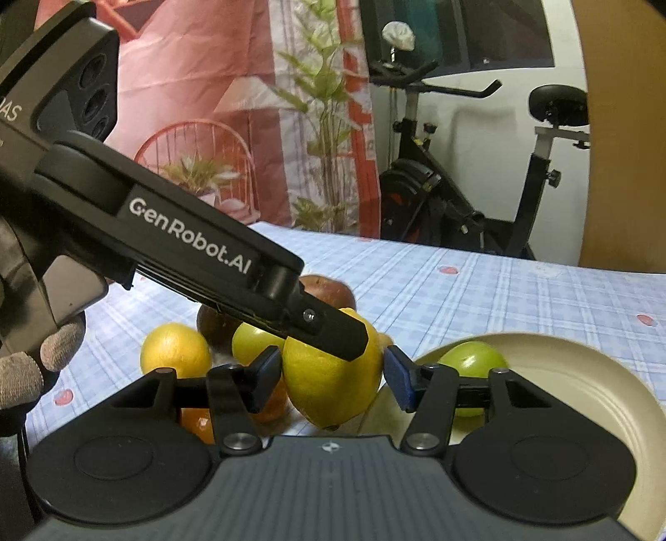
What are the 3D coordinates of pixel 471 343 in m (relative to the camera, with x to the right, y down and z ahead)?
(0.085, 0.045, 0.175)

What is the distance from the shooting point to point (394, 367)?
10.8 cm

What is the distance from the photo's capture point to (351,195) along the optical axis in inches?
46.27

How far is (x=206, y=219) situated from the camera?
0.068 metres

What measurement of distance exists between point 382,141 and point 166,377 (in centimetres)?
142.3

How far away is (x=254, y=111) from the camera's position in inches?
35.21

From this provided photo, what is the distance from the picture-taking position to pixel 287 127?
3.180 ft

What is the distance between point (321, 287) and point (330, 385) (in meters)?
0.111

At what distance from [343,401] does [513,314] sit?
225 mm

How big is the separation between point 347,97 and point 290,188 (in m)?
0.417

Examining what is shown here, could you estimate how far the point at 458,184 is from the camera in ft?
4.304

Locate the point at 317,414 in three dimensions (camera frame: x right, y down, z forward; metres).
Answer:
(-0.007, 0.065, 0.131)

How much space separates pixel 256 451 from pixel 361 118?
4.004 ft

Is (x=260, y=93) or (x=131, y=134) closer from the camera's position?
(x=131, y=134)

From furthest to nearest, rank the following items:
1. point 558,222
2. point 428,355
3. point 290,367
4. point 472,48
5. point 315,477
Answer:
point 472,48 > point 558,222 > point 428,355 > point 290,367 > point 315,477

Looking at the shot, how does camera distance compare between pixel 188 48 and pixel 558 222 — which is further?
pixel 558 222

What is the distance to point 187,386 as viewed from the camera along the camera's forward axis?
8.1cm

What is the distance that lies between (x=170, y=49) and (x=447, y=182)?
105.4 cm

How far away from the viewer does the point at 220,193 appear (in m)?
0.924

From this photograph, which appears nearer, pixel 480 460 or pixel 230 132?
pixel 480 460

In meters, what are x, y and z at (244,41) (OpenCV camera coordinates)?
(-0.283, -0.745, 0.788)

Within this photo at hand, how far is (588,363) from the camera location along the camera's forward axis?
169 mm

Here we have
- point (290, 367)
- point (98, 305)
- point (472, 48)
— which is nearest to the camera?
point (290, 367)
